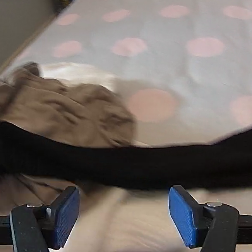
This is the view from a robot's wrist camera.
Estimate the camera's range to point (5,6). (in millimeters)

1462 millimeters.

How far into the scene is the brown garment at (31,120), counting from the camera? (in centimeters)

I'd say 29.5 centimeters.

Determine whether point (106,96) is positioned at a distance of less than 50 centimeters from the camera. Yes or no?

Yes.

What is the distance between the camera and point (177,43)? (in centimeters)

Maybe 52.5 centimeters.

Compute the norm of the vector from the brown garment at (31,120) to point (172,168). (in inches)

Roughly 6.2 inches in a straight line.

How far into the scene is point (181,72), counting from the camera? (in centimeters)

I'd estimate 45.8 centimeters.

